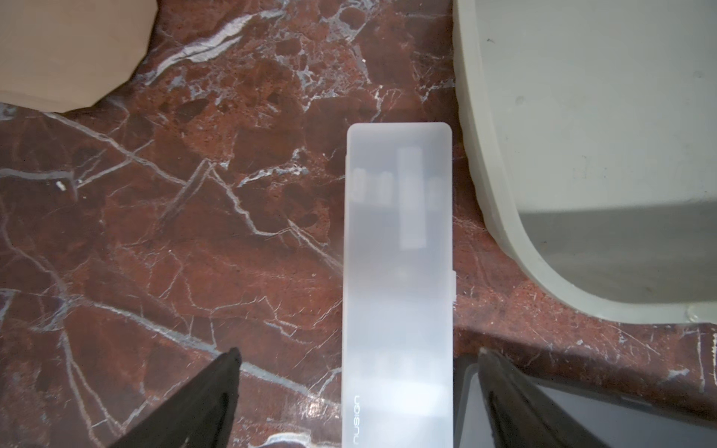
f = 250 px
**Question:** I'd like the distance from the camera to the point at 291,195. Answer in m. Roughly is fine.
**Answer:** It's roughly 0.19 metres from the lens.

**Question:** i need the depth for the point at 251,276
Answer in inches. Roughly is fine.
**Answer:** I'd say 7 inches.

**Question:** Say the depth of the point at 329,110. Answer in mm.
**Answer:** The camera is 192 millimetres from the point at 329,110.

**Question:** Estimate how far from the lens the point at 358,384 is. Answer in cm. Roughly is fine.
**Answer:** The depth is 16 centimetres.

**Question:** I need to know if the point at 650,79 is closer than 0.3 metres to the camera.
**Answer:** Yes

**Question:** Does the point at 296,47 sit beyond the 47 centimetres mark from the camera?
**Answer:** No

